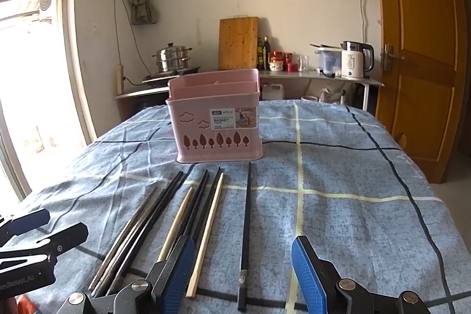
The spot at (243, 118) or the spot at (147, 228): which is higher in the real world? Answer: The spot at (243, 118).
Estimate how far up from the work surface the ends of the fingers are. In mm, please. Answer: Roughly 70 millimetres.
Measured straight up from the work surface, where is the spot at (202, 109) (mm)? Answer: Roughly 86 millimetres.
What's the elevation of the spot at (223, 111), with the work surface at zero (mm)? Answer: Roughly 80 millimetres.
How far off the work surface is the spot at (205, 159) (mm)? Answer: Roughly 0 millimetres.
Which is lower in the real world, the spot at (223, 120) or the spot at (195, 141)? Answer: The spot at (195, 141).
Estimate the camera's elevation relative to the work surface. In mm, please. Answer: Roughly 173 millimetres.
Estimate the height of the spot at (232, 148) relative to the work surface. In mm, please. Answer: Roughly 17 millimetres.
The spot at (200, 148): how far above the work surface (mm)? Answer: Roughly 19 millimetres.
